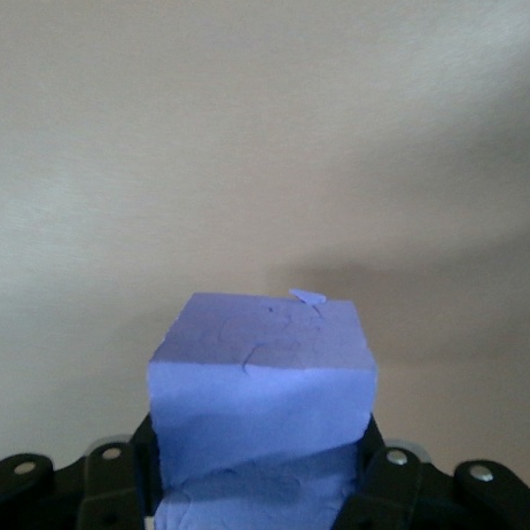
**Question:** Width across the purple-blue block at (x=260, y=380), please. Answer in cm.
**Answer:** 6.3 cm.

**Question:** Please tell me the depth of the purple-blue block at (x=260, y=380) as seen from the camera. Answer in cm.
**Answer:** 12.0 cm.

